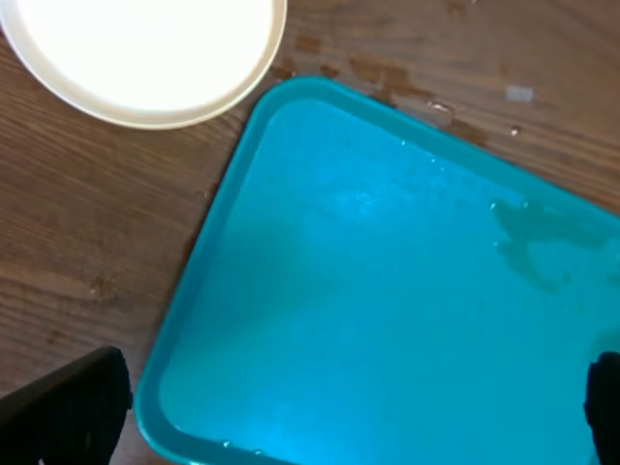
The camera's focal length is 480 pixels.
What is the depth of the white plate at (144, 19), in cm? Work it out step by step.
Physical size ≈ 17.9 cm
Edge pixels: (6, 34), (281, 34)
Apparent size = 281 - 6 = 275 px
Distance from the camera = focal length × physical size / apparent size = 480 × 17.9 / 275 = 31.2 cm
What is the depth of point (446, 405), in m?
0.40
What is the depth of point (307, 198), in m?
0.37
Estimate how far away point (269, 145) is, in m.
0.36
